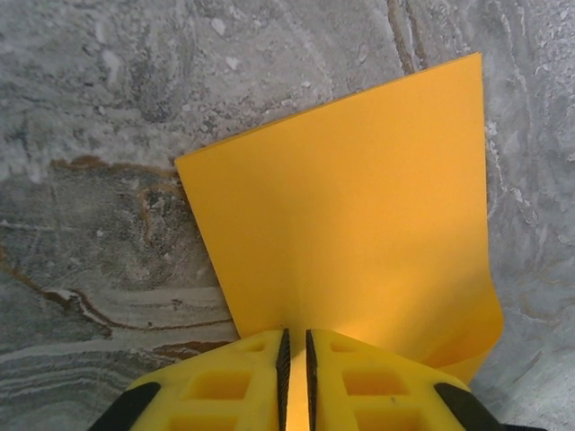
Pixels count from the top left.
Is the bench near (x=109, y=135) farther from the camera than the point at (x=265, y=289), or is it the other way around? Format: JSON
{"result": "point at (x=265, y=289)"}
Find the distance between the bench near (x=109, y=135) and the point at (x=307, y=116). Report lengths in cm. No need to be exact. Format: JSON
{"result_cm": 4}
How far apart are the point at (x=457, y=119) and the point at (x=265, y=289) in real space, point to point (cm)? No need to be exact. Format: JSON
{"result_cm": 8}
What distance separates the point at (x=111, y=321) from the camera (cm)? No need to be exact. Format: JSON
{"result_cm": 7}
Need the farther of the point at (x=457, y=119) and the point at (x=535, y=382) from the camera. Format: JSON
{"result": "point at (x=535, y=382)"}
